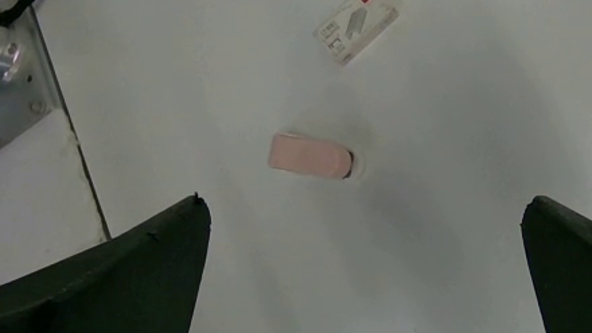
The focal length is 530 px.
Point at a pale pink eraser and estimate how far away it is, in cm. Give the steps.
Position in the image: (322, 158)
Endpoints: (308, 175), (314, 140)
Apparent size = √((314 − 308)² + (175 − 140)²) = 36 px
Physical size ≈ 2.3 cm
Distance = focal length × physical size ÷ apparent size = 530 × 2.3 ÷ 36 = 33.9 cm
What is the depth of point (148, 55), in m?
0.44
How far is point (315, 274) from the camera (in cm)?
36.9
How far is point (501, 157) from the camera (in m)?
0.34
